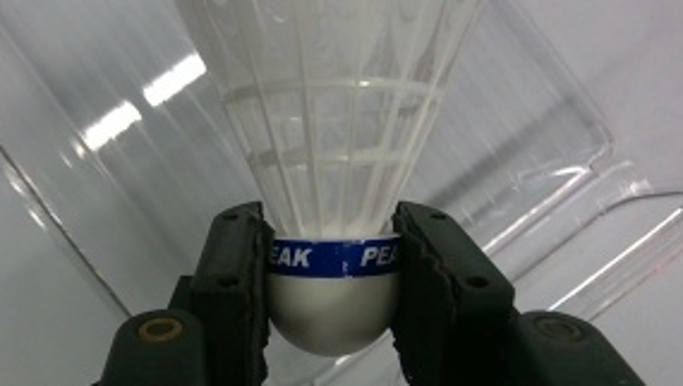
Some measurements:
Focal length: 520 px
In terms of distance to the camera, between the spot at (149, 204) and the spot at (389, 228) the larger belongs to the spot at (149, 204).
From where the picture was taken, the spot at (485, 272) is about 8.1 cm away.
Of the spot at (677, 303) and the white shuttlecock near (336, 123), the one with the larger depth is the spot at (677, 303).
Seen from the camera, the spot at (540, 248) lies at a depth of 18.9 cm.
From the lens, the spot at (156, 267) is about 16.8 cm away.
The segment joining the white shuttlecock near (336, 123) and the spot at (540, 248) has a length of 13.1 cm.
